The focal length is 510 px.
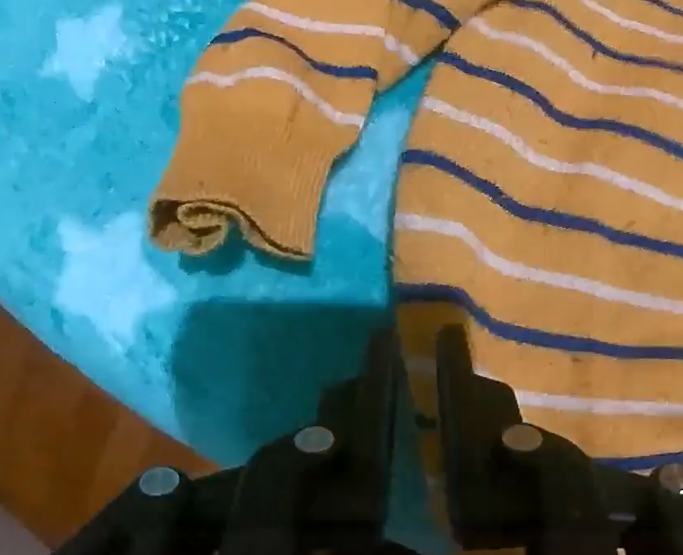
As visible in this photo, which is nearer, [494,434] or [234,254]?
[494,434]

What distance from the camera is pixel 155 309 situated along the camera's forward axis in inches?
6.21

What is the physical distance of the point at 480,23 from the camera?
0.16 meters

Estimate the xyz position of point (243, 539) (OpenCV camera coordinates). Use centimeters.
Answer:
(-1.4, 3.5, 6.0)

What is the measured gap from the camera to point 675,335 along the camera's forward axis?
13.6 centimetres

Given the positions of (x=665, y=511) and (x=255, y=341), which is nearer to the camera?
(x=665, y=511)

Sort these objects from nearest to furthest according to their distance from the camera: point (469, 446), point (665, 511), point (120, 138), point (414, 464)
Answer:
point (665, 511) → point (469, 446) → point (414, 464) → point (120, 138)

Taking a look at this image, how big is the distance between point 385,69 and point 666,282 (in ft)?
0.39

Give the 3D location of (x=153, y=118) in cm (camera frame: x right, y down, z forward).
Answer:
(-7.1, -5.6, 17.1)

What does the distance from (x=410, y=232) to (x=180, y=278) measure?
0.246ft

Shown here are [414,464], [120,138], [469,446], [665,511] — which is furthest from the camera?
[120,138]

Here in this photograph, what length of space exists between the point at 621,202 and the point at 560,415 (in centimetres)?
7.4

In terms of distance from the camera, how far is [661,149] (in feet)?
0.50

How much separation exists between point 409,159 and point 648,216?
84mm

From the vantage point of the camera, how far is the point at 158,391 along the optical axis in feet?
0.50

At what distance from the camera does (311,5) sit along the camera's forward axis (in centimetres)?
15.9

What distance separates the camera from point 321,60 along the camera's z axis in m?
0.15

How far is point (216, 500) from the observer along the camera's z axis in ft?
0.25

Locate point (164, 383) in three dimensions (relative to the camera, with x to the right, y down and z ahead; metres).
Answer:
(-0.057, 0.035, 0.153)

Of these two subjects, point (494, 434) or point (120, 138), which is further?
point (120, 138)

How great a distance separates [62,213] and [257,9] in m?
0.10

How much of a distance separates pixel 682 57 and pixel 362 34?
0.449ft

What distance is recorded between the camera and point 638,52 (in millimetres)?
164
